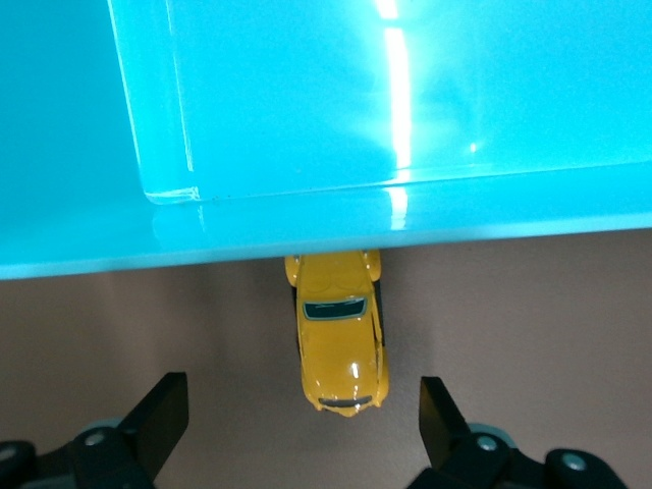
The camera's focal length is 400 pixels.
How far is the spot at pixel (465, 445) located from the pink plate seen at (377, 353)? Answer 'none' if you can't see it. none
Where in the image can you see the car? Answer 'none' if you can't see it. (339, 346)
Need depth of the spot at pixel (453, 205) from the camera. 145 mm
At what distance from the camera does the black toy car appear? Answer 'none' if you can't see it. none
